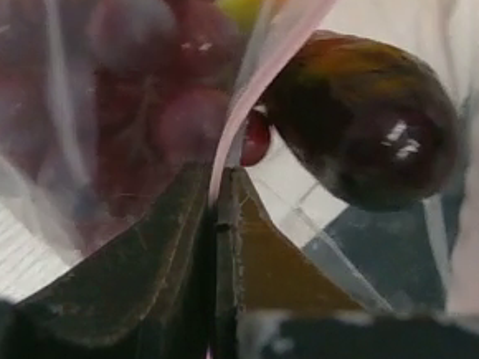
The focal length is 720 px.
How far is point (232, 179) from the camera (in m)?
0.130
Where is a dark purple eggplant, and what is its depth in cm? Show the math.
Position in the image: (365, 119)
Edges: (313, 175), (425, 63)
Apparent span = √((425 − 313)² + (175 − 63)²) = 158 px
Physical span ≈ 4.2 cm
Distance from the camera = focal length × physical span / apparent span = 720 × 4.2 / 158 = 19.1 cm
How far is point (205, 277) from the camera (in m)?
0.087
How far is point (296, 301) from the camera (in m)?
0.079
